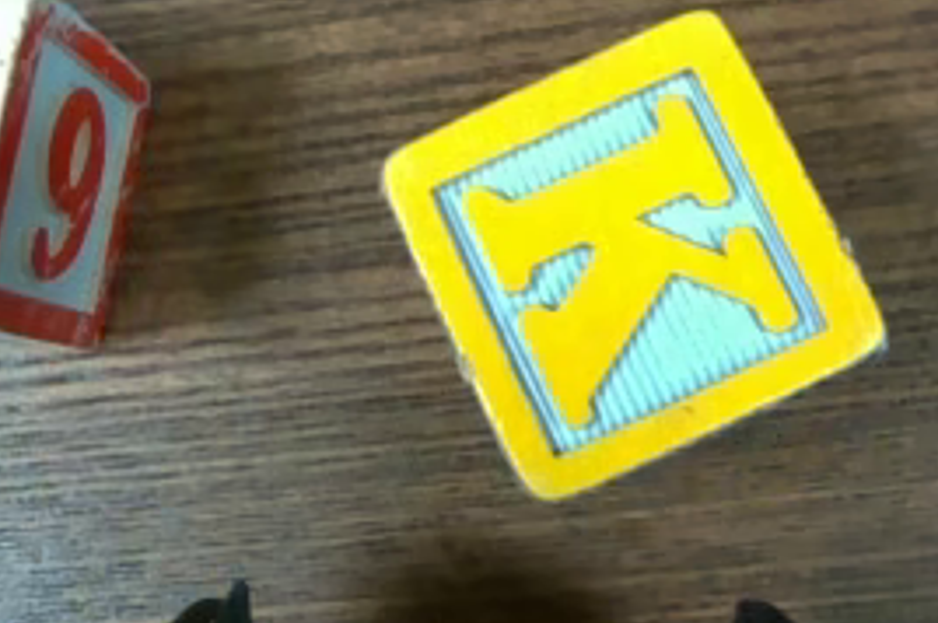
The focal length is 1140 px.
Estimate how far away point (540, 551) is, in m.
0.113
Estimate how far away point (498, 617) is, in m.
0.112
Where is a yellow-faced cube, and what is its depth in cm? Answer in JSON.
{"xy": [642, 274], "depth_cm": 8.6}
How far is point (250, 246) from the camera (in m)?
0.119
